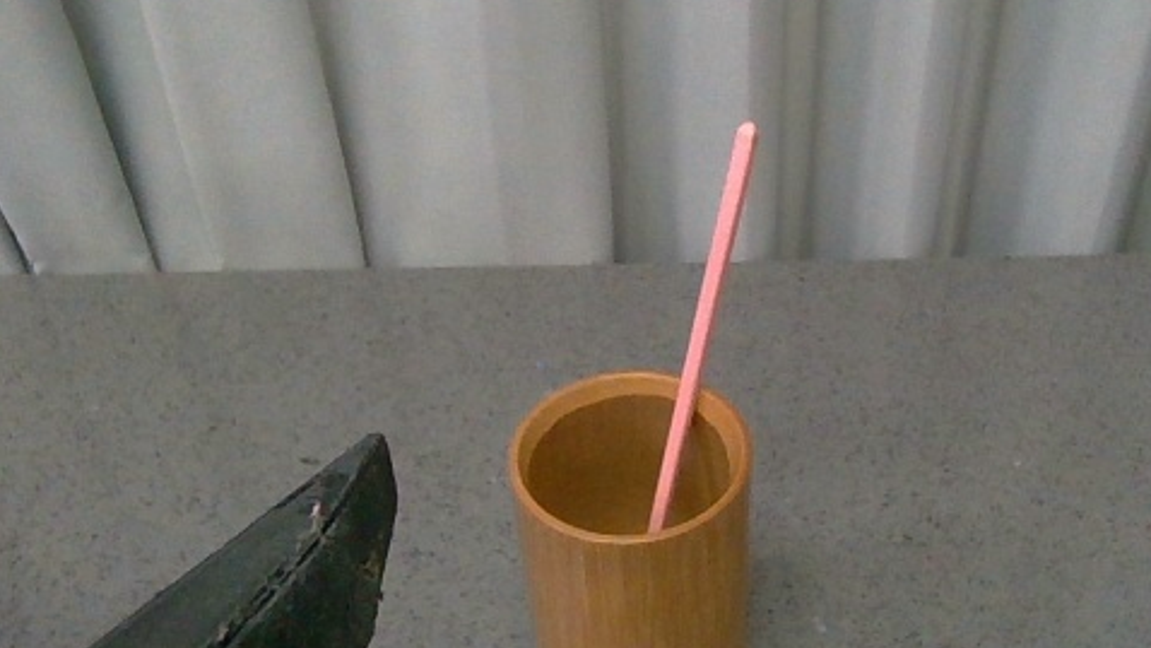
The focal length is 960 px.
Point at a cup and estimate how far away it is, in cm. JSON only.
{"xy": [634, 608], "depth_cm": 29.9}
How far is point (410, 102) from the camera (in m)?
0.608
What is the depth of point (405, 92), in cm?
60.6
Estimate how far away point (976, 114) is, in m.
0.661
